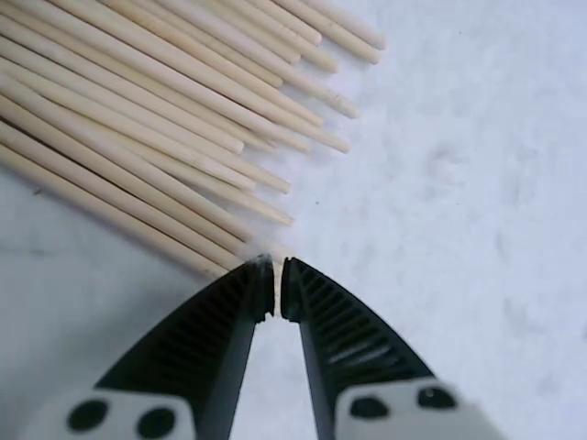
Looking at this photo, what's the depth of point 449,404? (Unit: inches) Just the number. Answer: 3.1
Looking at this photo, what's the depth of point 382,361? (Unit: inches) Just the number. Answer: 3.5
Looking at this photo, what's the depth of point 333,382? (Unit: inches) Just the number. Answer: 3.3
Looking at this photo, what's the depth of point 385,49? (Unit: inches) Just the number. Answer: 6.9
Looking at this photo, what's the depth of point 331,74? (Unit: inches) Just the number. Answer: 6.6
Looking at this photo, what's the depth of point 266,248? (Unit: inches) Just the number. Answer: 5.9
